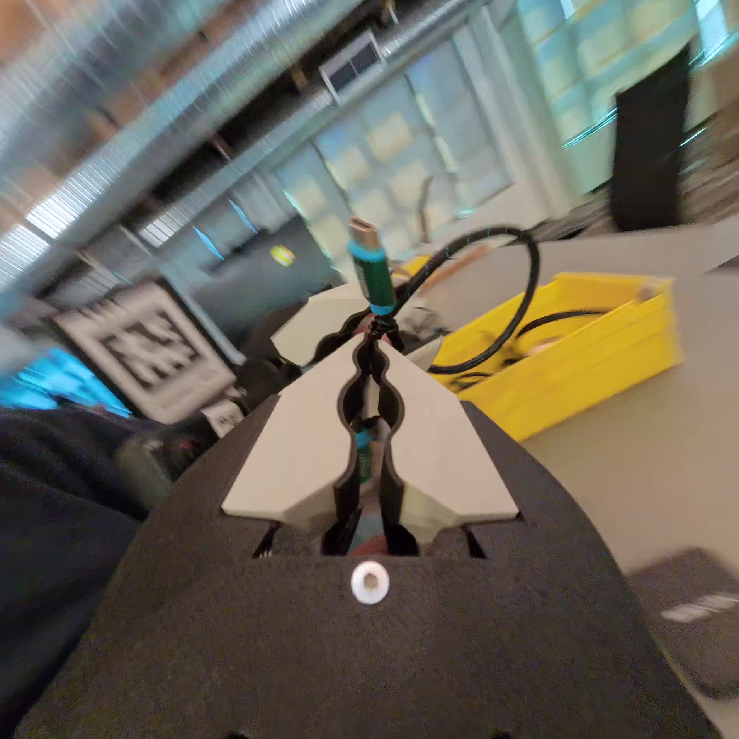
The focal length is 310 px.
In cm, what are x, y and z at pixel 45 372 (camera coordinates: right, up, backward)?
(-446.5, -5.9, -428.8)

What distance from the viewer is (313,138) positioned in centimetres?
439.3

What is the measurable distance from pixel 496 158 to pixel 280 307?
3.811m

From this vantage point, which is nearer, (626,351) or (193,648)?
(193,648)

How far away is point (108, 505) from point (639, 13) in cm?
672.0

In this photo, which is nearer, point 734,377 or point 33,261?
point 734,377

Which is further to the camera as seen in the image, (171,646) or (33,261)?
(33,261)

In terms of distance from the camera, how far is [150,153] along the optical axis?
276.8cm

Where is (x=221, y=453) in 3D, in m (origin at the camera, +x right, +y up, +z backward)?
(-0.036, -0.021, -0.076)

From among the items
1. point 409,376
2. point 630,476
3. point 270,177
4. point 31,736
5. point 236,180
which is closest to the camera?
point 31,736

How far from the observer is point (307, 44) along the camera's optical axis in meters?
2.664

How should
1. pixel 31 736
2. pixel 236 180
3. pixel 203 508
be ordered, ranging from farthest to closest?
pixel 236 180 → pixel 203 508 → pixel 31 736

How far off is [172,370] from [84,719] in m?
0.789

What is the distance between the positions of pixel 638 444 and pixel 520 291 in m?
0.631

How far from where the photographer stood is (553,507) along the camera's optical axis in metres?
0.065

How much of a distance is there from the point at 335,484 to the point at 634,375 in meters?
0.426

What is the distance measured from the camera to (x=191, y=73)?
7.860 feet

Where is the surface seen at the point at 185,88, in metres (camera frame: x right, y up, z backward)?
(-1.446, 2.200, -2.453)

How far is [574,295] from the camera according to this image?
469 mm

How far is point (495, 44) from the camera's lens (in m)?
3.813

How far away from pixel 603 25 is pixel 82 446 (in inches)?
253.87

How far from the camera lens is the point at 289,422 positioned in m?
0.085

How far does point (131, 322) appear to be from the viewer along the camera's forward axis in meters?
0.668
